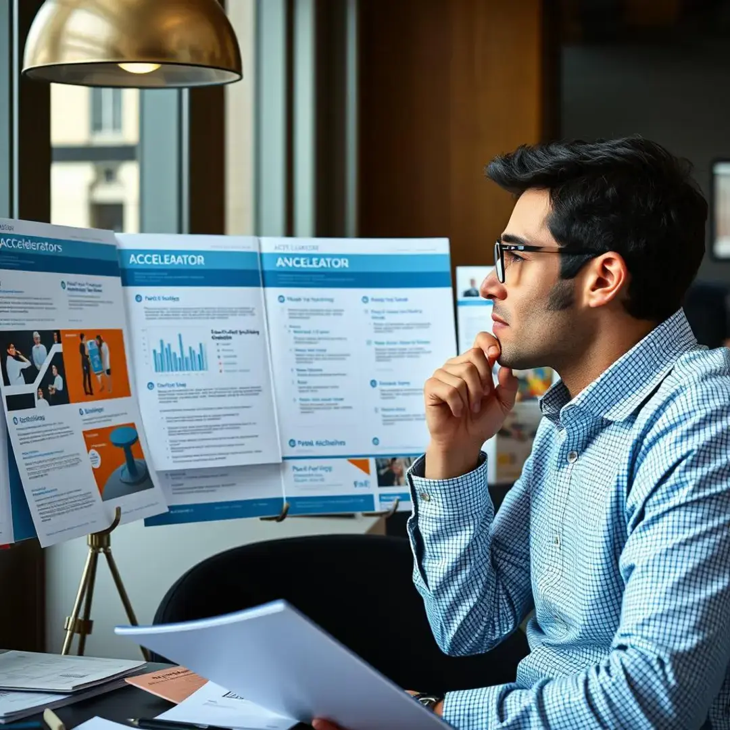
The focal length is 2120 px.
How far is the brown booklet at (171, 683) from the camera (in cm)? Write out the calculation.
Endpoints: (125, 681), (207, 679)
Real span ≈ 8.0 cm
Span in pixels = √((207 − 125)² + (681 − 679)²) = 82 px
Depth = focal length × real span ÷ span in pixels = 2120 × 8.0 ÷ 82 = 206.8 cm
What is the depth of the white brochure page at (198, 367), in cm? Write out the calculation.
Endpoints: (186, 235), (212, 468)
Real span ≈ 27.4 cm
Span in pixels = √((212 − 186)² + (468 − 235)²) = 234 px
Depth = focal length × real span ÷ span in pixels = 2120 × 27.4 ÷ 234 = 248.2 cm
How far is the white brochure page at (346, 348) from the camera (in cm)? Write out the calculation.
Endpoints: (357, 239), (357, 458)
Real span ≈ 26.5 cm
Span in pixels = 458 − 239 = 219 px
Depth = focal length × real span ÷ span in pixels = 2120 × 26.5 ÷ 219 = 256.5 cm
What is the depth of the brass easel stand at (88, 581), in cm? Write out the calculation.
Endpoints: (119, 507), (80, 656)
Real span ≈ 17.1 cm
Span in pixels = √((119 − 80)² + (656 − 507)²) = 154 px
Depth = focal length × real span ÷ span in pixels = 2120 × 17.1 ÷ 154 = 235.4 cm
